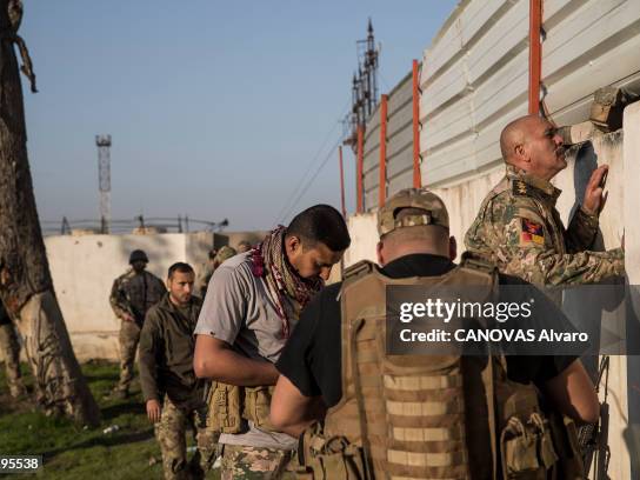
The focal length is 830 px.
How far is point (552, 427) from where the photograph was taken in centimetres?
238

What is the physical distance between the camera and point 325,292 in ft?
7.98

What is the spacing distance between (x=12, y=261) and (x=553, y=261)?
23.4 ft

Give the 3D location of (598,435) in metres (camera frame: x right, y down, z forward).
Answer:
(1.30, 0.91, 3.86)

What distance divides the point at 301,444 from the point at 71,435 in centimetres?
672

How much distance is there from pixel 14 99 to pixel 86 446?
3.83 m

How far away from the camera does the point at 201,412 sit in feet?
19.5

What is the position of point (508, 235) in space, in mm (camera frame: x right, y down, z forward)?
(801, -17, 3513)

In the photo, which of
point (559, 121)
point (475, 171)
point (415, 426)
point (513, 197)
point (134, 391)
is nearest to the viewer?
point (415, 426)

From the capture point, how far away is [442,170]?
6.81 metres

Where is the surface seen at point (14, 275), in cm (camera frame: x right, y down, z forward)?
(-334, 39, 906)

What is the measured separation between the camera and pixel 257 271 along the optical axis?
11.4 ft

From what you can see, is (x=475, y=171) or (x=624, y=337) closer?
(x=624, y=337)

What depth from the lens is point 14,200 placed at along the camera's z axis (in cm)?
908

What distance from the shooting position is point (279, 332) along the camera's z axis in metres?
3.46

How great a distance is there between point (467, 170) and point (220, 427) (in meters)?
3.31

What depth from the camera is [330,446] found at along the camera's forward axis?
239cm

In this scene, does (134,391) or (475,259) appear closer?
(475,259)

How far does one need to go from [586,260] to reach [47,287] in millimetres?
7204

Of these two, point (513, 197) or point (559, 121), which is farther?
point (559, 121)

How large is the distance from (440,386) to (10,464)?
21.0ft

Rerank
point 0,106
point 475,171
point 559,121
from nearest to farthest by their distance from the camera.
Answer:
1. point 559,121
2. point 475,171
3. point 0,106

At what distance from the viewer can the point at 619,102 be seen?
12.0ft
